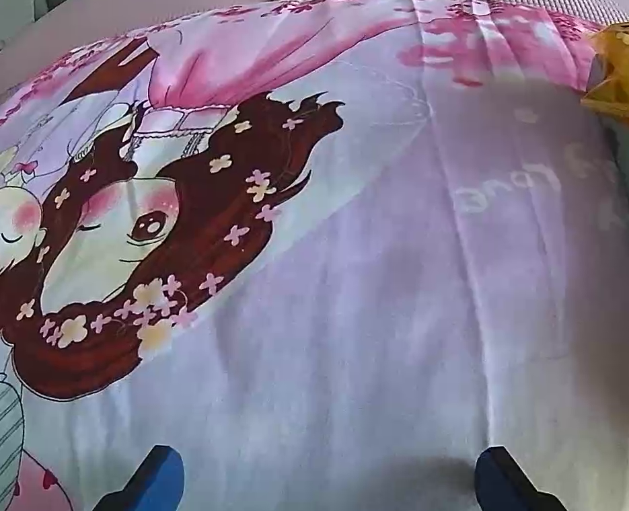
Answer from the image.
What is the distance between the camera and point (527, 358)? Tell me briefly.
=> The z-distance from the camera to point (527, 358) is 12.6 cm.
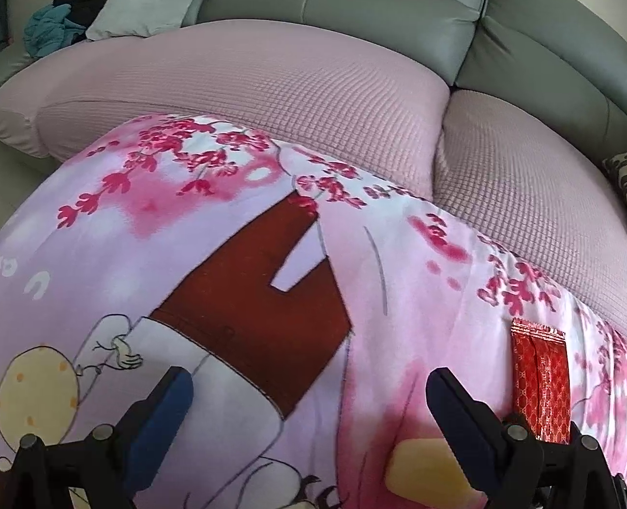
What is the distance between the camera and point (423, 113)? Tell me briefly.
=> The z-distance from the camera to point (423, 113) is 37.3 cm.
